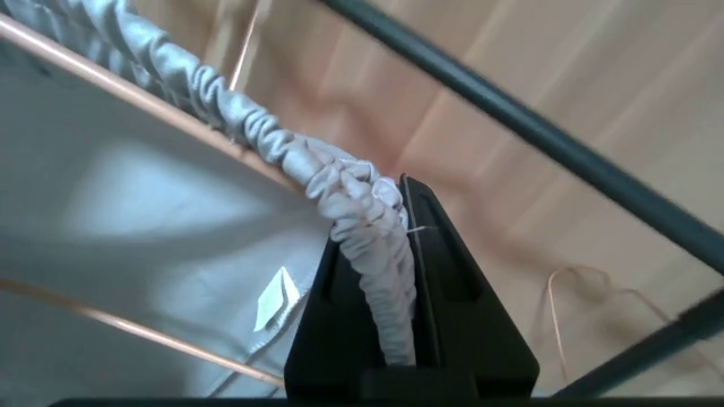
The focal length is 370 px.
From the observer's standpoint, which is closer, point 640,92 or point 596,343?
point 640,92

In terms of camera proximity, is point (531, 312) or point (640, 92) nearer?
point (640, 92)

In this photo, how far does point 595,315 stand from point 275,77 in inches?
24.03

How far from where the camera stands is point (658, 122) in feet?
1.392

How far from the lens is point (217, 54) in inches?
22.25

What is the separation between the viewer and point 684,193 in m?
0.445

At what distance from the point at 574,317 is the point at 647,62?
0.379 meters

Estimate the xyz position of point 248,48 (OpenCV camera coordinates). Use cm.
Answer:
(-16.6, -23.3, 54.4)

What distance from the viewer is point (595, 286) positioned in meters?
0.535

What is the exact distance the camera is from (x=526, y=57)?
17.25 inches

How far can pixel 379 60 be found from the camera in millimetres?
489

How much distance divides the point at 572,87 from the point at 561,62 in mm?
34

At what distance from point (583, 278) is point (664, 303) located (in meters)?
0.119

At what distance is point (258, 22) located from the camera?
0.517 m

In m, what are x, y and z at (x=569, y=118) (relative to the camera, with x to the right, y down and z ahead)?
(0.261, -0.107, 0.454)

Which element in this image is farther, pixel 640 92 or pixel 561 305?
pixel 561 305

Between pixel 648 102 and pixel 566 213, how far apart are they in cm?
16.0

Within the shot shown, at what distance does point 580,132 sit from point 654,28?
126mm

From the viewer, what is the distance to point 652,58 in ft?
1.310

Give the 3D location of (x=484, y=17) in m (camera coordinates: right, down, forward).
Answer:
(0.148, -0.221, 0.431)

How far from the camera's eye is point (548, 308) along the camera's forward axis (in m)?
0.574
